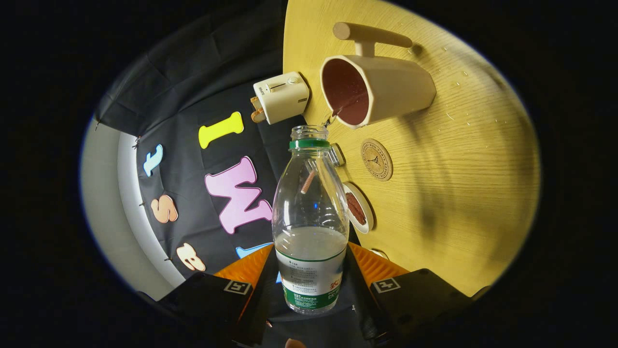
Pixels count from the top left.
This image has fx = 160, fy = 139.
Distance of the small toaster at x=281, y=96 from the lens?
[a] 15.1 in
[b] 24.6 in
a
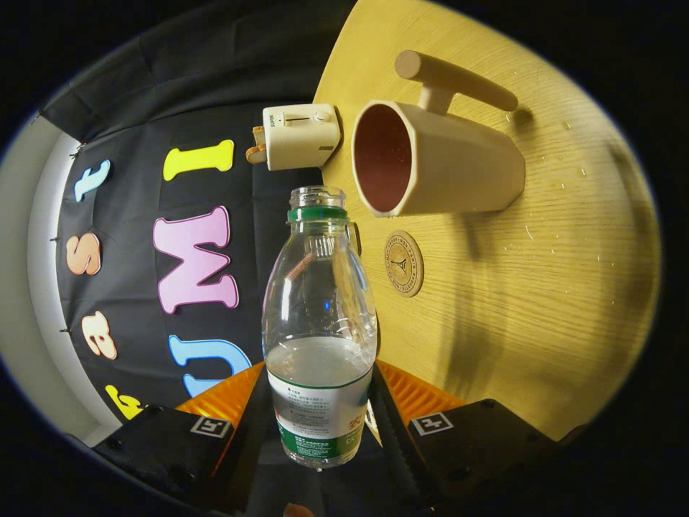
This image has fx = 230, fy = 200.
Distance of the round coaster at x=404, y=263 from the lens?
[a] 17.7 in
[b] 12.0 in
b
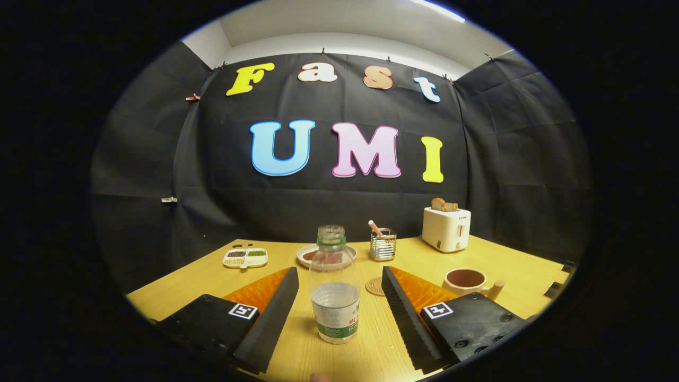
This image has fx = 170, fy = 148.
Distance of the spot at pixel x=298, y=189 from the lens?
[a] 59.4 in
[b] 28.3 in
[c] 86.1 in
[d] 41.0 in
b
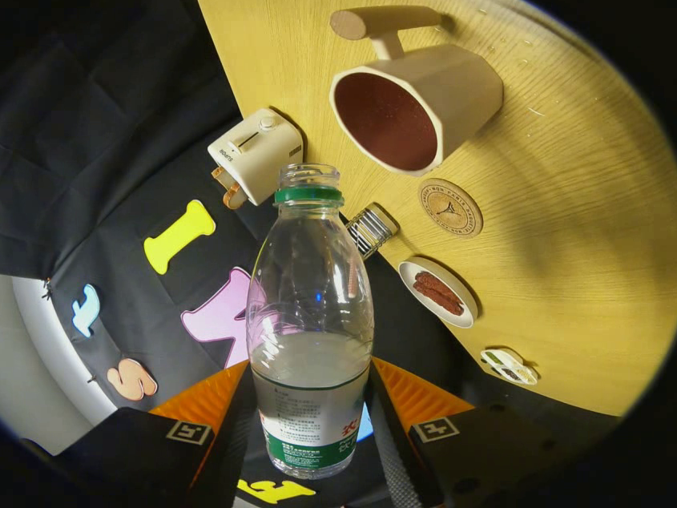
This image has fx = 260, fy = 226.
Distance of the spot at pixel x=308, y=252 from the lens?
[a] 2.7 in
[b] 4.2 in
b
